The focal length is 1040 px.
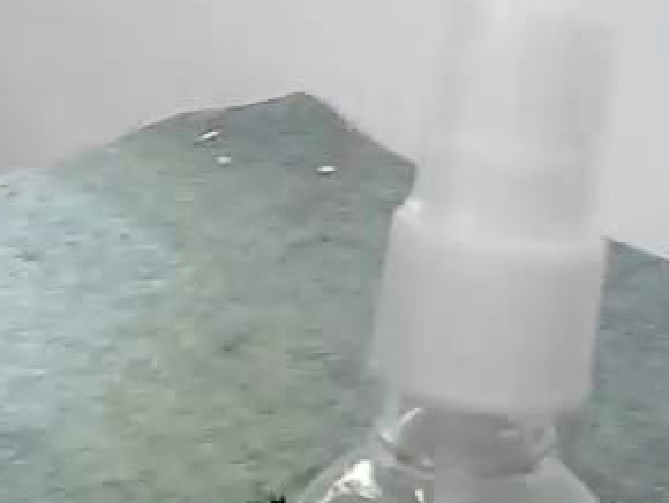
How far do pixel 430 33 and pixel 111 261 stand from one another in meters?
0.221

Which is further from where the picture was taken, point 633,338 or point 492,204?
point 633,338

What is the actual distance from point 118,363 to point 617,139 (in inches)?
10.24

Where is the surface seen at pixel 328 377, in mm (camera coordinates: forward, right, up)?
(407, -2, -49)

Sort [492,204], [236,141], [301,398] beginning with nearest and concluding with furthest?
[492,204]
[301,398]
[236,141]

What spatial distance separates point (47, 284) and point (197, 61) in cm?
32.2

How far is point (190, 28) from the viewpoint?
0.759 m

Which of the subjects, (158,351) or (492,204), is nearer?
(492,204)

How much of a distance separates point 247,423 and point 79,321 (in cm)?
10.3

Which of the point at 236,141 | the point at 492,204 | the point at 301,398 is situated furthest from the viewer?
the point at 236,141

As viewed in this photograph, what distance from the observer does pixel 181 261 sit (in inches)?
19.17

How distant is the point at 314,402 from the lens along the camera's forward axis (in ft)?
1.285

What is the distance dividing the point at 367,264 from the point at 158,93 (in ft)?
1.261

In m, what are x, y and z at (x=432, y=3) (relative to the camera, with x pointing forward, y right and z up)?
(0.583, 0.054, 0.137)

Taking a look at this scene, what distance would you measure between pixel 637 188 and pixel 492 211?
0.417m

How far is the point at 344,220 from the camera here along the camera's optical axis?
51.8 centimetres

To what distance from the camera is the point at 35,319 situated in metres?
0.454

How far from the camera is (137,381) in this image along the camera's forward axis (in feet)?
1.347

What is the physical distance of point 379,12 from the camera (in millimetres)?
611

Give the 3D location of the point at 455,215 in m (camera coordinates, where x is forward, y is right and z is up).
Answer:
(0.112, 0.013, 0.004)

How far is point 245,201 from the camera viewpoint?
534 millimetres

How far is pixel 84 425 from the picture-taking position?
39.0cm
